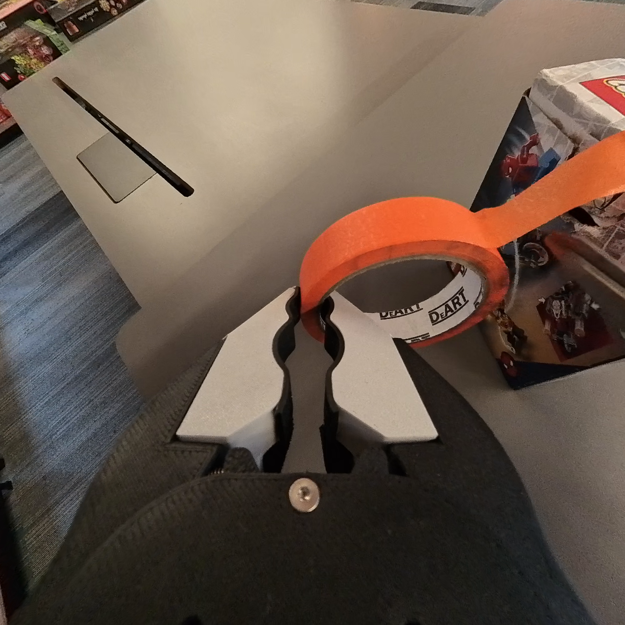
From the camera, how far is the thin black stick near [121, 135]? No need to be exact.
578 mm
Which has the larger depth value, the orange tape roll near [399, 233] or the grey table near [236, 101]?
the grey table
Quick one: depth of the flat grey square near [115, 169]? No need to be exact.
528 mm
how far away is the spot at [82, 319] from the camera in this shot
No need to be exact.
1365 mm
